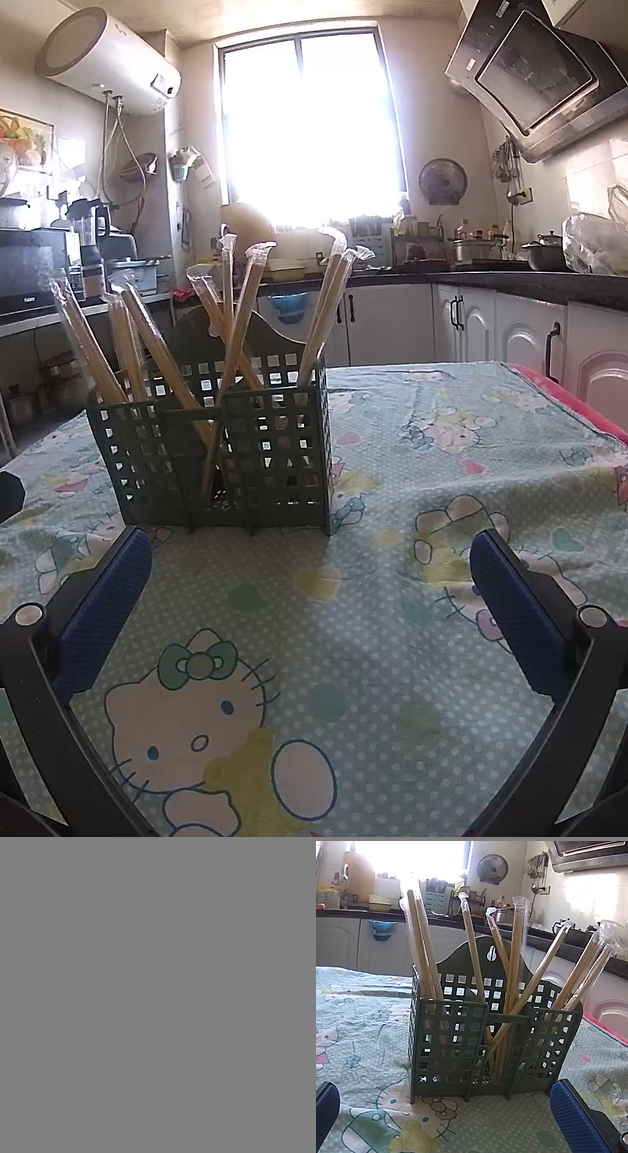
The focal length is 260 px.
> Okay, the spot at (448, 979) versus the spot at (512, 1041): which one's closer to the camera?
the spot at (512, 1041)
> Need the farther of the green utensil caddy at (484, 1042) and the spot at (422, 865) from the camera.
the spot at (422, 865)
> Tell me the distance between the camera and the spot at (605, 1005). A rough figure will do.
70 centimetres
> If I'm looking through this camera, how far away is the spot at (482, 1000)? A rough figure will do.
25 centimetres
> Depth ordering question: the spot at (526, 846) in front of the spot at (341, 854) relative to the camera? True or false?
false
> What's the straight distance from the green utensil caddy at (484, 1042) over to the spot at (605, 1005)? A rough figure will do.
59 centimetres
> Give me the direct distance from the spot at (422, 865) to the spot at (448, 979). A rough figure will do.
228 centimetres
